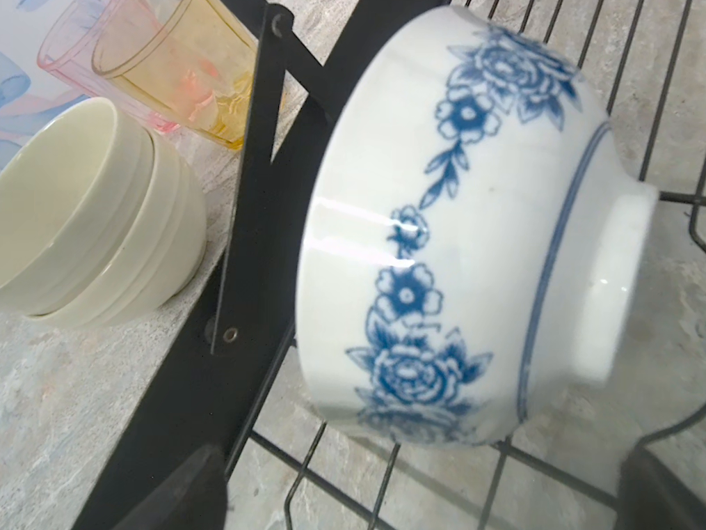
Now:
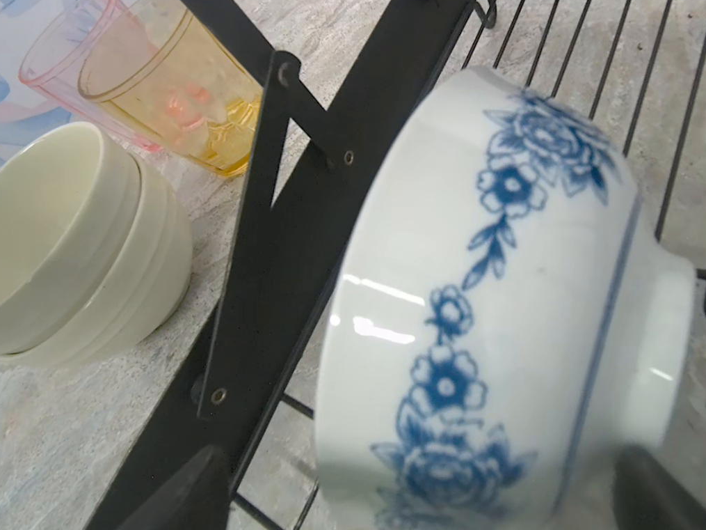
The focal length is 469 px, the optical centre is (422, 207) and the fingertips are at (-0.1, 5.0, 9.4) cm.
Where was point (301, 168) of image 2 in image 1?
[300, 123]
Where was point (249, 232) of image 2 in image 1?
[250, 180]
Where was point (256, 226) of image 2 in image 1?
[256, 175]
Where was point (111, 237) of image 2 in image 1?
[127, 202]
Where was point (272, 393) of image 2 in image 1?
[279, 344]
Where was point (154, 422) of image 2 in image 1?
[170, 357]
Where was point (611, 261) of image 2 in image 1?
[566, 180]
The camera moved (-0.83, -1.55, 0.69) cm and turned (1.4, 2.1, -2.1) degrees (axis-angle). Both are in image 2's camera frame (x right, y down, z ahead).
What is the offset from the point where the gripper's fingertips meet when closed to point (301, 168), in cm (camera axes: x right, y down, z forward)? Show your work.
In image 1: (300, 123)
Lens distortion: small
Without the rotation = (300, 123) rotated by (-1.4, -2.1, 2.1) degrees = (285, 129)
Shift in y = 129 - 168 = -39 px
Pixels from centre = 129 - 207 = -78 px
Depth = (focal length * move down - pixels from centre * move ahead) / shift = (469 * (-1.55) - (-78) * 0.69) / (-39) = (-726.95 - (-53.82)) / (-39) = -673.13 / (-39) = 17.3 cm
Right of the camera = (x - centre x) * depth / focal length = (301 - 422) * 17.3 / 469 = -4.5 cm
Down from the camera = (y - centre y) * depth / focal length = (168 - 207) * 17.3 / 469 = -1.4 cm
From the fingertips = (right, down, depth) - fingertips = (-4.5, -1.4, 17.3) - (-0.1, 5.0, 9.4) = (-4.4, -6.4, 7.9) cm
Between the fingers? no
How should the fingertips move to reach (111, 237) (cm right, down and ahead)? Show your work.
In image 1: (127, 202)
Lens distortion: small
Without the rotation = (127, 202) rotated by (-1.4, -2.1, 2.1) degrees = (103, 202)
Shift in y = 202 - 237 = -35 px
Pixels from centre = 202 - 207 = -5 px
Depth = (focal length * move down - pixels from centre * move ahead) / shift = (469 * (-1.55) - (-5) * 0.69) / (-35) = (-726.95 - (-3.45)) / (-35) = -723.5 / (-35) = 20.7 cm
Right of the camera = (x - centre x) * depth / focal length = (111 - 422) * 20.7 / 469 = -13.7 cm
Down from the camera = (y - centre y) * depth / focal length = (237 - 207) * 20.7 / 469 = 1.3 cm
From the fingertips = (right, down, depth) - fingertips = (-13.7, 1.3, 20.7) - (-0.1, 5.0, 9.4) = (-13.6, -3.7, 11.3) cm
Between the fingers? no
